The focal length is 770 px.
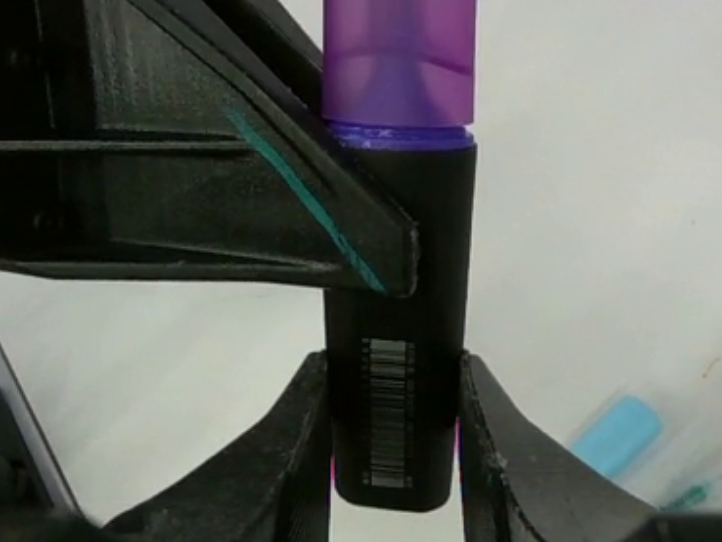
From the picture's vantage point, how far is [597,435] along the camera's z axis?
1.154ft

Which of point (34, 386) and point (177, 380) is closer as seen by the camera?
point (177, 380)

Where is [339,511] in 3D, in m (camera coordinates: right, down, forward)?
(-0.011, 0.127, 0.403)

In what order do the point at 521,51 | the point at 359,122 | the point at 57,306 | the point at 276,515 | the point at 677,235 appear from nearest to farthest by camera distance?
1. the point at 276,515
2. the point at 359,122
3. the point at 677,235
4. the point at 521,51
5. the point at 57,306

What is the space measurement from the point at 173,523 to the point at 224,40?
8.3 cm

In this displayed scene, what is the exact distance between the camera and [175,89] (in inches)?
5.23

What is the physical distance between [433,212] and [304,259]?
2.4 cm

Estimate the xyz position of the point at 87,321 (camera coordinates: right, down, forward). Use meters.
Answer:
(-0.199, 0.037, 0.569)

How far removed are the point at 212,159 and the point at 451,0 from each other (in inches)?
1.90

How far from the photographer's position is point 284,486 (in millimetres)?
87

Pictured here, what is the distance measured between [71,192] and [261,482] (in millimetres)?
83

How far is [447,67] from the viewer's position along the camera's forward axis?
0.403 ft

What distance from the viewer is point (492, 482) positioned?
8.7 centimetres

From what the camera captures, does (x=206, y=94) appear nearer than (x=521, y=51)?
Yes

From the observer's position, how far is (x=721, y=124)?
0.441 meters

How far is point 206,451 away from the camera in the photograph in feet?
1.511

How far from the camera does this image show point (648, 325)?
39.0cm

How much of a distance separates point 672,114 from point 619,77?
5.2 centimetres

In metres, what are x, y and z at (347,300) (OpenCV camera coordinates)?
(-0.002, 0.005, 0.136)

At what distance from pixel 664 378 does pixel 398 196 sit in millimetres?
291

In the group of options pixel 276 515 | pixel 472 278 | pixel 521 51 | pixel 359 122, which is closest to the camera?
pixel 276 515

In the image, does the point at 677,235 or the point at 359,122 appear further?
the point at 677,235

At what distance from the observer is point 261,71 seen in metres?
0.129
